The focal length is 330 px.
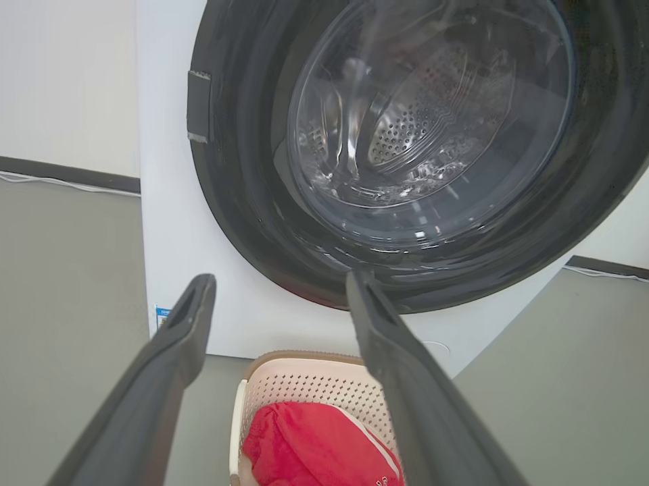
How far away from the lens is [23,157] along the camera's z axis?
32.10 inches

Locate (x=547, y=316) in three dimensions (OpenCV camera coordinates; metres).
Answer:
(0.676, 0.225, 1.075)

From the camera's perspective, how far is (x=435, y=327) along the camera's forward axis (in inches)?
24.32

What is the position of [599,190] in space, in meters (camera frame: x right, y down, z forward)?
(0.327, -0.062, 0.429)

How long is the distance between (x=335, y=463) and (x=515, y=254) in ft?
1.26

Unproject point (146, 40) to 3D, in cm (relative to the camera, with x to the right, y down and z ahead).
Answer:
(-15.7, -18.0, 28.2)

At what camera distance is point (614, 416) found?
2.732ft

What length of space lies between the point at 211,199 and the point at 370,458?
1.420ft

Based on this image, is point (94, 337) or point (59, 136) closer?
point (94, 337)

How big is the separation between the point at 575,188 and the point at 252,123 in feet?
1.30

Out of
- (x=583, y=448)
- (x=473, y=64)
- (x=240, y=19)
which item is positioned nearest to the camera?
(x=240, y=19)

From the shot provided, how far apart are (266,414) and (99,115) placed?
81.1 cm

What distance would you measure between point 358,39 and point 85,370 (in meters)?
0.61

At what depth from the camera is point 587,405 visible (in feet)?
2.73

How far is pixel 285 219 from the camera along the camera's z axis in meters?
0.42

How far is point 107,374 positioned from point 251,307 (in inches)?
10.44

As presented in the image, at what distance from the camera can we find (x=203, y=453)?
0.47 meters

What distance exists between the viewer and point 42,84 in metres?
0.72

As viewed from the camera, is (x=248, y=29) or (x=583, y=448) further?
(x=583, y=448)

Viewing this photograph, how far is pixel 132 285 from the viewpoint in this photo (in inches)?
25.49

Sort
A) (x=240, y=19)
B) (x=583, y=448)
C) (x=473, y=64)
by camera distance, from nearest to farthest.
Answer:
1. (x=240, y=19)
2. (x=473, y=64)
3. (x=583, y=448)

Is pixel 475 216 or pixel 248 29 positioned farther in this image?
pixel 475 216

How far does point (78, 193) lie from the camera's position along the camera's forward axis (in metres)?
0.80
